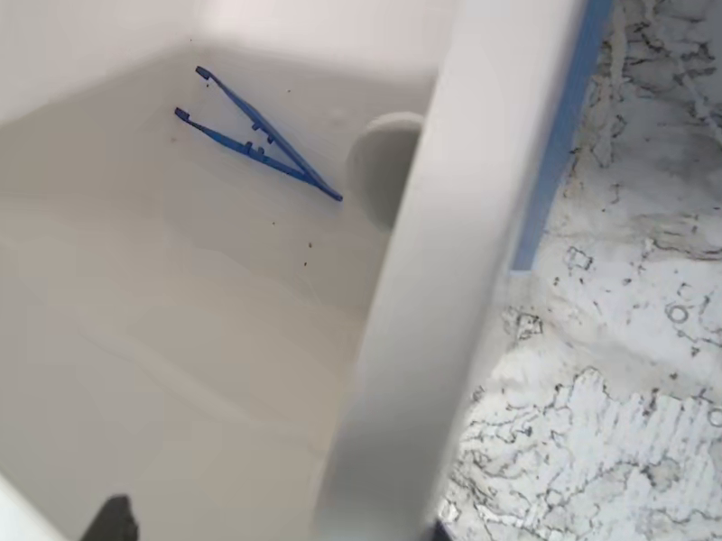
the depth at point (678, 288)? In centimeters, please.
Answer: 22.4 centimeters, roughly.
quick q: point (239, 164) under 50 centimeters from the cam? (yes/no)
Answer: yes
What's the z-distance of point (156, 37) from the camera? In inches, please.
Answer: About 11.2 inches from the camera.
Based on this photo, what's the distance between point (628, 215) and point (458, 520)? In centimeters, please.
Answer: Roughly 12.3 centimeters in a straight line.
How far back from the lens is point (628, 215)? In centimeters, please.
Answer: Point (628, 215) sits about 22.9 centimeters away.
